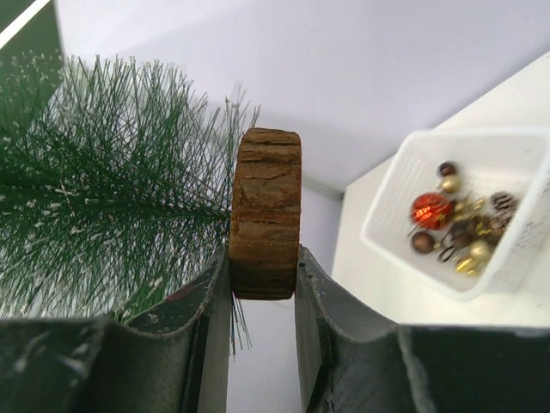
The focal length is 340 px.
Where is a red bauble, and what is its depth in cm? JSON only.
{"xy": [432, 208], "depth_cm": 63.3}
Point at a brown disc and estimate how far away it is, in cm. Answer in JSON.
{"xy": [266, 208], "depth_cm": 12.4}
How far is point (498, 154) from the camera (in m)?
0.56
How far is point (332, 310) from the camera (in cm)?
8.2
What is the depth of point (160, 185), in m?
0.16
